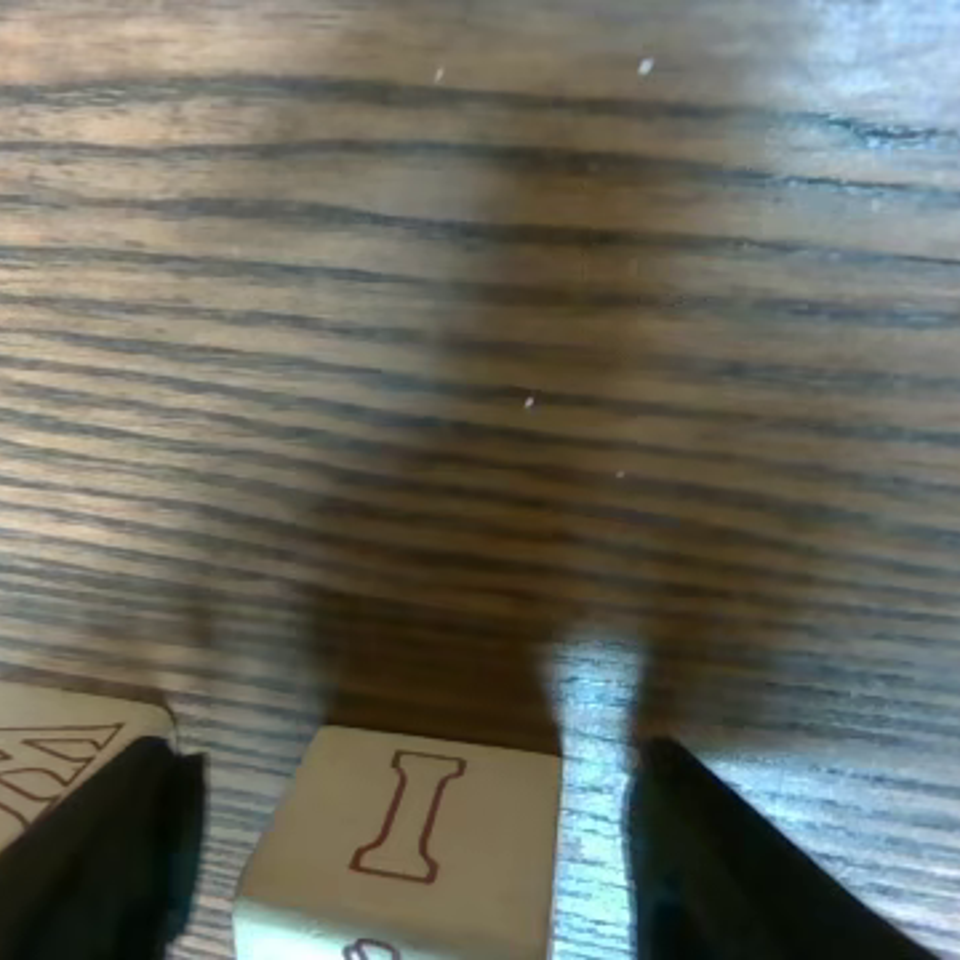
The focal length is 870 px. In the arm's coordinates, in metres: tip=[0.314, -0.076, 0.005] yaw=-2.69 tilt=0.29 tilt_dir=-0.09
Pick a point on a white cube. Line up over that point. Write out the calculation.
White cube: pixel (401, 862)
Where the gripper would land: (377, 788)
Error right in the picture ≈ 0.004 m
Error up in the picture ≈ -0.002 m
Picture right, in the arm's axes = (cos(yaw), sin(yaw)) = (cos(-2.69), sin(-2.69)) = (-0.900, -0.436)
Picture up, in the arm's axes = (-sin(yaw), cos(yaw)) = (0.436, -0.900)
Move = error right × picture right + error up × picture up = 0.004 × (-0.900, -0.436) + (-0.002) × (0.436, -0.900) = (-0.004, 0.000) m
New position = tip + move = (0.314, -0.076) + (-0.004, 0.000) = (0.310, -0.076) m
Length of the move = √((-0.004)² + 0.000²) = 0.004 m
Lined up to begin with (within 0.02 m)? 0.004 < 0.02, so yes
